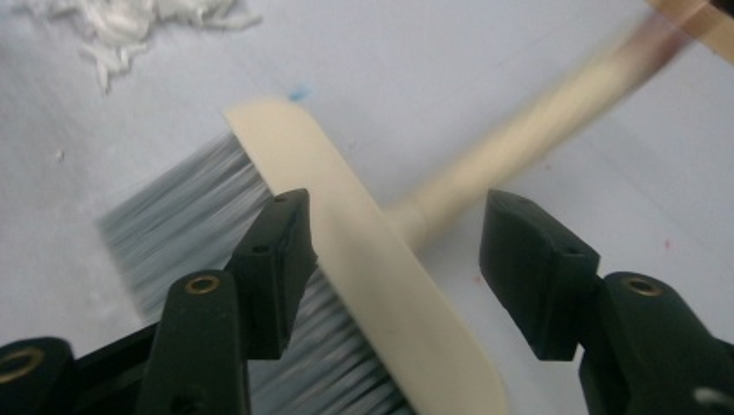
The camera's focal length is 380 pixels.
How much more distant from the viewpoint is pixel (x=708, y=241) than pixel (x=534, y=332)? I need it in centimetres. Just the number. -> 12.0
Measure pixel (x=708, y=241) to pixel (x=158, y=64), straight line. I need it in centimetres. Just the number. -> 30.6
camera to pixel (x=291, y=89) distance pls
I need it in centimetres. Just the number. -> 20.2
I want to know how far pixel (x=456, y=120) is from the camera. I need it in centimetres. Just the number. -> 20.9
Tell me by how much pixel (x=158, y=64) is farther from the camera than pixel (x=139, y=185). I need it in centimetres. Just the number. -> 2.8
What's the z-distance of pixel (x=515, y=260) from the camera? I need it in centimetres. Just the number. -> 8.6
